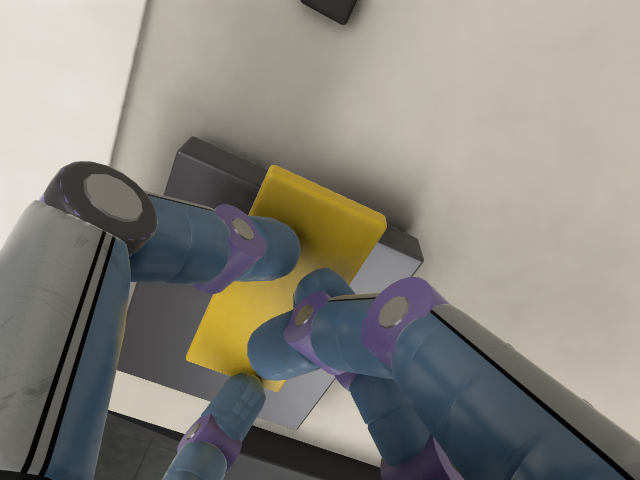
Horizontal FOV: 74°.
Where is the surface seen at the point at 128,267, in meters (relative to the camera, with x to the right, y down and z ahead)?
(-0.037, 0.005, 0.082)

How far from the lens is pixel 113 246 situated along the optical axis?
3.14 inches

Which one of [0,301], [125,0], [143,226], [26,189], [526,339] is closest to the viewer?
[0,301]

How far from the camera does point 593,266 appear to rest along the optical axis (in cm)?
24.3

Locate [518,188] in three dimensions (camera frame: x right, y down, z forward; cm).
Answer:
(10.4, -2.7, 22.1)

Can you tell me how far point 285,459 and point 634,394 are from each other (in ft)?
0.84

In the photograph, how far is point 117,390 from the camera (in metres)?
0.32

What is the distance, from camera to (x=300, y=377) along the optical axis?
261 millimetres

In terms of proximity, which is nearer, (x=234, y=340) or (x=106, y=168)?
(x=106, y=168)

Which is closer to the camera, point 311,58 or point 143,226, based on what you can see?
point 143,226

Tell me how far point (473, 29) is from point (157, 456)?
195.9 cm

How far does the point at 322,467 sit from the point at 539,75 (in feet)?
1.01

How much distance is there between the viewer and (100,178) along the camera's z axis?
0.09 metres

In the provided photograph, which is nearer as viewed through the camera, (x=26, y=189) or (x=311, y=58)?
(x=311, y=58)

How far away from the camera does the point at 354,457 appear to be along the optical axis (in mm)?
352

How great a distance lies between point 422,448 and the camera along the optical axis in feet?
0.43

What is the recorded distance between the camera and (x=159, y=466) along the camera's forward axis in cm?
175.8

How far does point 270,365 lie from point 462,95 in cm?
14.9

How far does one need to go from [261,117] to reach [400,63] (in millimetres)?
70

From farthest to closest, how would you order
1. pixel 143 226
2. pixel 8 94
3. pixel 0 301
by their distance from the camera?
pixel 8 94 → pixel 143 226 → pixel 0 301

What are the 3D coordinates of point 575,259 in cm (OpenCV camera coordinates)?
(14.6, 1.1, 24.2)

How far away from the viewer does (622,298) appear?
25.4cm

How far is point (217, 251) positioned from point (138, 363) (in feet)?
0.61
